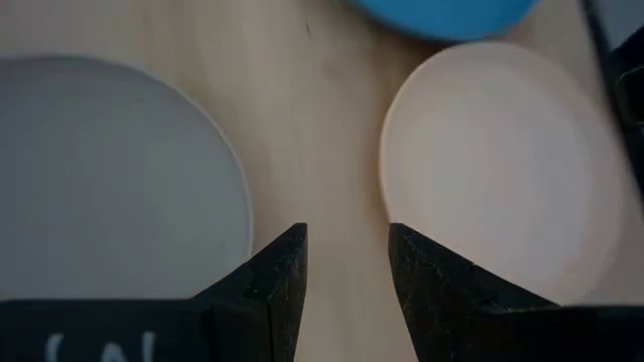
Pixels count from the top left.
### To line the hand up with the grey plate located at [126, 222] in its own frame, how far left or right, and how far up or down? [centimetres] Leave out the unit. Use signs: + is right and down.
[-11.9, 2.5]

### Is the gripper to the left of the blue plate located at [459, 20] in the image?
yes

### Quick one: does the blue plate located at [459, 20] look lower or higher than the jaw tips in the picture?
higher

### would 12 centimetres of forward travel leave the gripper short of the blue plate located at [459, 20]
yes

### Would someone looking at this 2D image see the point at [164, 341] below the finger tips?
yes

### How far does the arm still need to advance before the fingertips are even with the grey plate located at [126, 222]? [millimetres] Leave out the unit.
62

